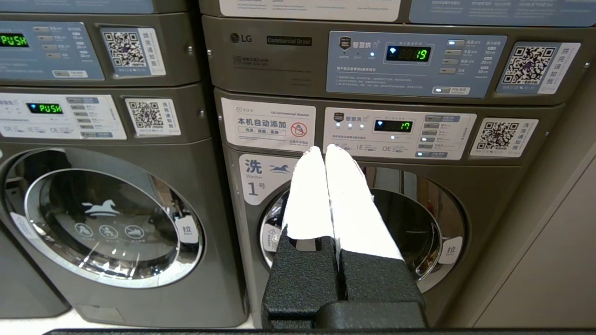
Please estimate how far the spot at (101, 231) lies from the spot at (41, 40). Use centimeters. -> Approximately 52.8 centimetres.
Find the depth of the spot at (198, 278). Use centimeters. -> 97.3 centimetres or so.
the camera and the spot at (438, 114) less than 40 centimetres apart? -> No
